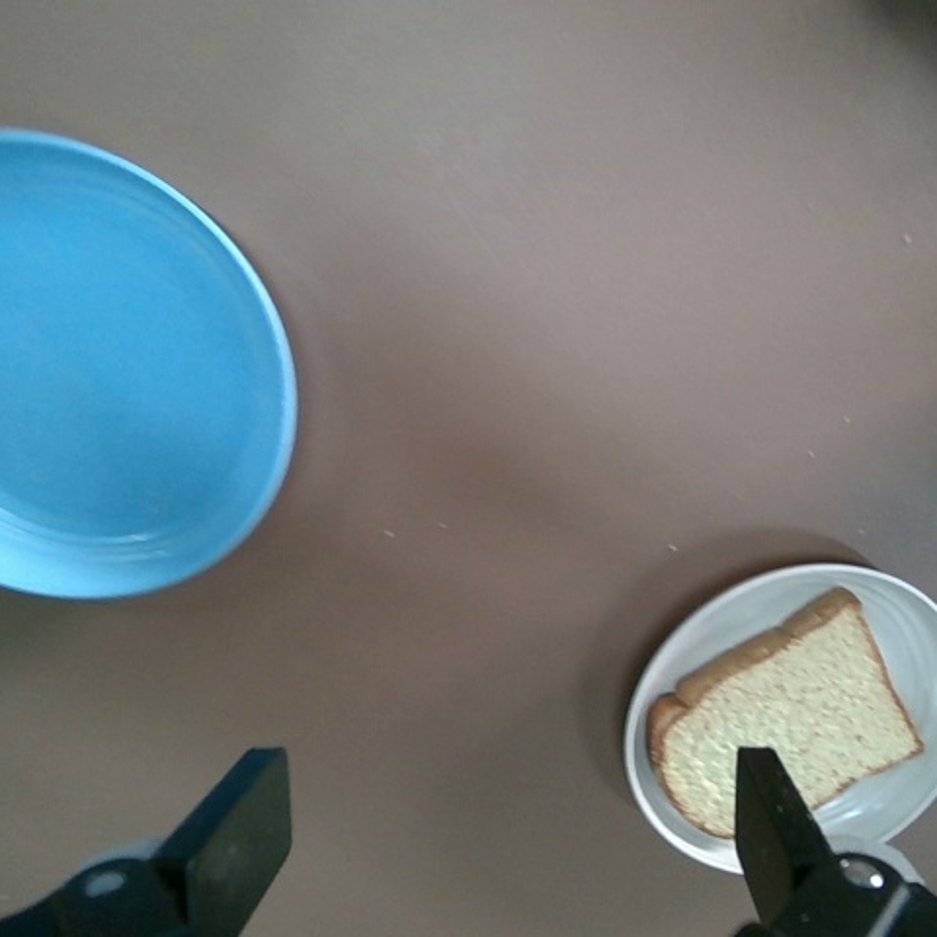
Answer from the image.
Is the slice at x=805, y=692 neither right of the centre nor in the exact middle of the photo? no
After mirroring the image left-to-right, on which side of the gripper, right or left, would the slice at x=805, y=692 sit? left
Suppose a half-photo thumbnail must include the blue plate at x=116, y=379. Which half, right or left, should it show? left
